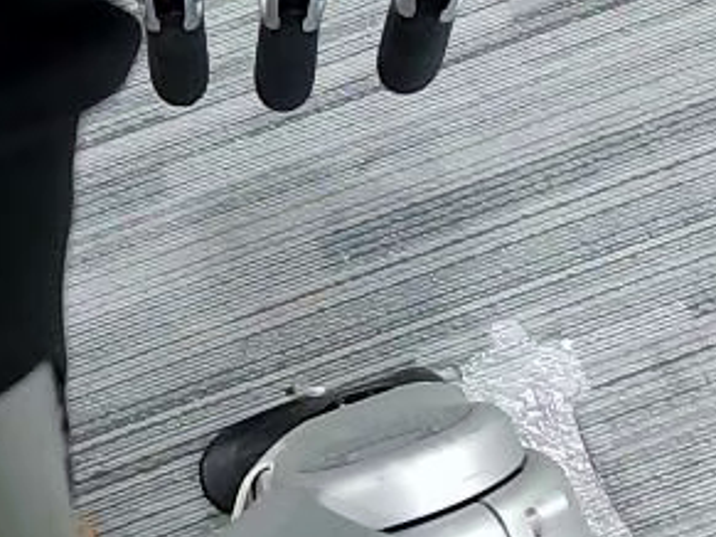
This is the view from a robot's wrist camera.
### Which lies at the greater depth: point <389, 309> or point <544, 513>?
point <389, 309>

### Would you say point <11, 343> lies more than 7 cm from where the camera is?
nope

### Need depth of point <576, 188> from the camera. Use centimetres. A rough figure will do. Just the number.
69

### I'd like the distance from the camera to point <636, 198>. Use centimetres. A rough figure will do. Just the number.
69

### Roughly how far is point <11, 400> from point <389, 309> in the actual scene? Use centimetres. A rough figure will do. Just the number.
59

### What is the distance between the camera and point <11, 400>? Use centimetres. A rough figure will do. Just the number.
6

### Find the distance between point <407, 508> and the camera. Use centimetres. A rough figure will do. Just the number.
25

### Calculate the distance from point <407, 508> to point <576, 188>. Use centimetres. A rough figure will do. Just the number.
49

